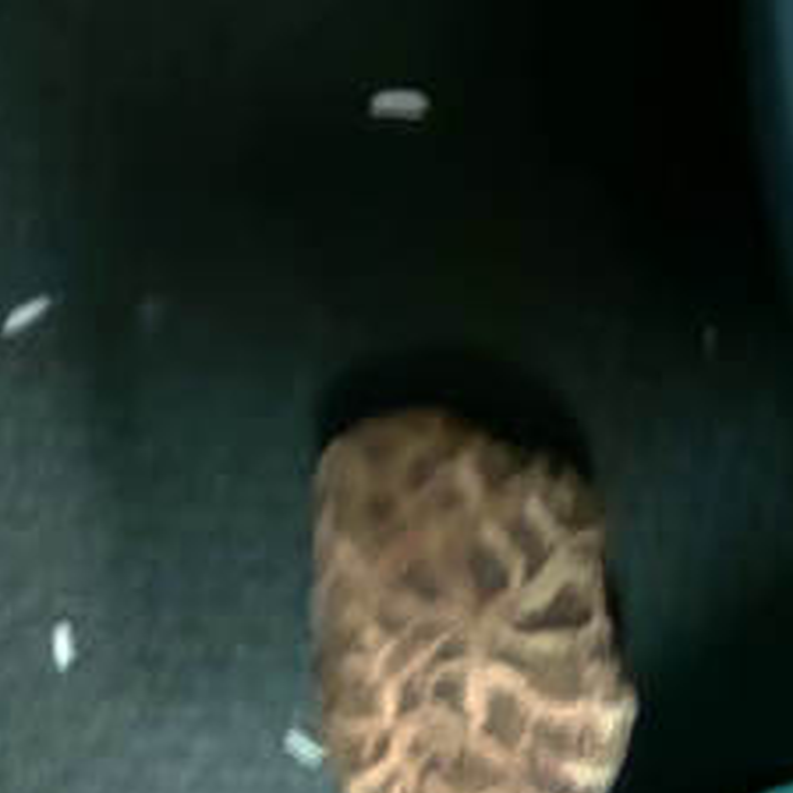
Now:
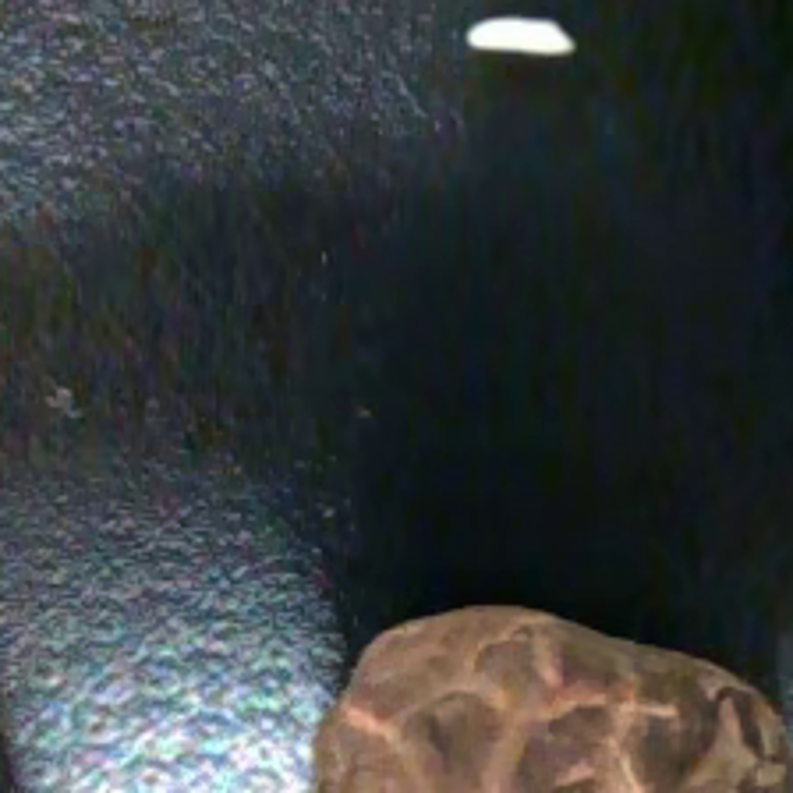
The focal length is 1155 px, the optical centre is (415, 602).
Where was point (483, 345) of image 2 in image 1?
[391, 265]
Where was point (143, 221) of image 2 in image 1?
[200, 203]
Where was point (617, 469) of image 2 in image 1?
[473, 334]
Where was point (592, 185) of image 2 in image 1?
[445, 174]
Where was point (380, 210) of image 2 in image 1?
[330, 192]
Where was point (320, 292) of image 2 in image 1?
[299, 238]
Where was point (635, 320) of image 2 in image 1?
[475, 248]
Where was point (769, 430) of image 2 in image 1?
[557, 308]
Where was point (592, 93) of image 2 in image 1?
[440, 125]
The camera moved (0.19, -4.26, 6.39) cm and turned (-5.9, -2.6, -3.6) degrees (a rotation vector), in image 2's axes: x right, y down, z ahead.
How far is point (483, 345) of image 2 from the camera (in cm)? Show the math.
In image 1: (391, 265)
Lens distortion: small
With the camera's turn undone = (391, 265) rotated by (5.9, 2.6, 3.6) degrees = (469, 132)
Shift in y = 132 - 345 = -213 px
Pixels from centre = 132 - 602 = -470 px
Depth = (focal length * move down - pixels from centre * move ahead) / shift = (1155 * (-4.26) - (-470) * 6.39) / (-213) = (-4920.3 - (-3003.3)) / (-213) = -1917 / (-213) = 9.0 cm
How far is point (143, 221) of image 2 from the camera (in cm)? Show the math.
In image 1: (200, 203)
Lens distortion: small
With the camera's turn undone = (200, 203) rotated by (5.9, 2.6, 3.6) degrees = (276, 56)
Shift in y = 56 - 221 = -165 px
Pixels from centre = 56 - 602 = -546 px
Depth = (focal length * move down - pixels from centre * move ahead) / shift = (1155 * (-4.26) - (-546) * 6.39) / (-165) = (-4920.3 - (-3488.94)) / (-165) = -1431.36 / (-165) = 8.7 cm
